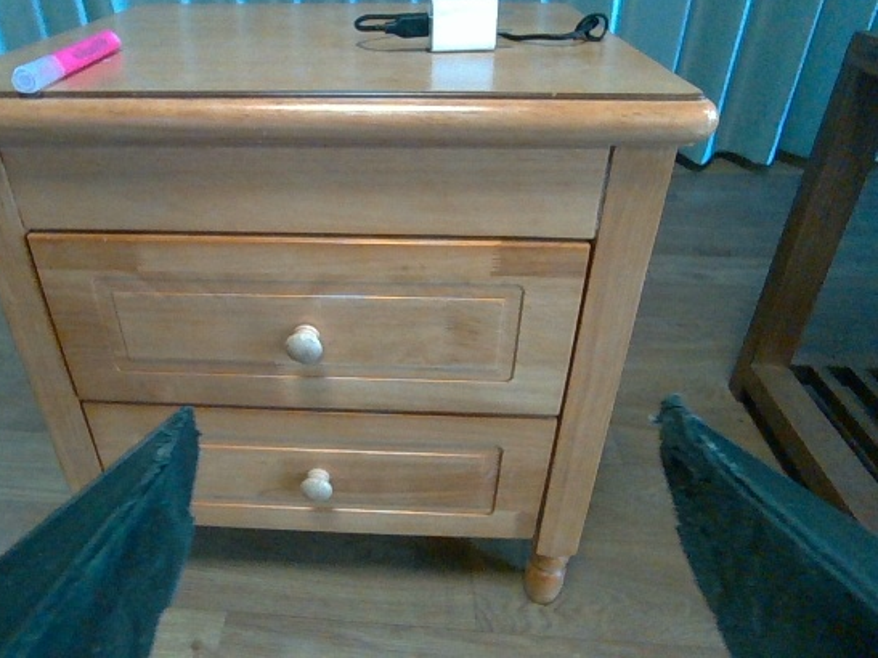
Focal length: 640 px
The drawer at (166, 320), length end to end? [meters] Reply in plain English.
About 0.364 m, I think.
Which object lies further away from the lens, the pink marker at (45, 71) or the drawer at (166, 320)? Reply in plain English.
The drawer, it's more distant.
